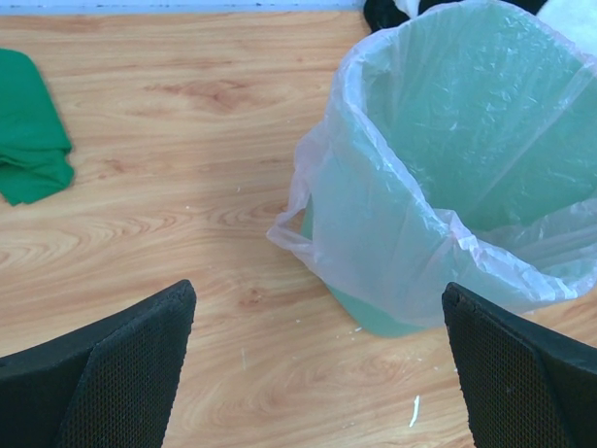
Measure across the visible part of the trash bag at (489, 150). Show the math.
Actual span ≈ 31.5 cm
Edge pixels: (345, 305), (581, 52)
Apparent span = √((581 - 345)² + (305 - 52)²) = 346 px
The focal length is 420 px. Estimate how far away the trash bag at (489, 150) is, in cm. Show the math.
Depth = focal length · actual span / apparent span = 420 · 31.5 / 346 = 38.2 cm
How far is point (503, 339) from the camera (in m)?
0.100
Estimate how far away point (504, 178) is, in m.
0.399
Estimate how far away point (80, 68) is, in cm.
52.5
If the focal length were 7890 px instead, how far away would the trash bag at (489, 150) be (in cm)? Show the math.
Depth = focal length · actual span / apparent span = 7890 · 31.5 / 346 = 718.3 cm
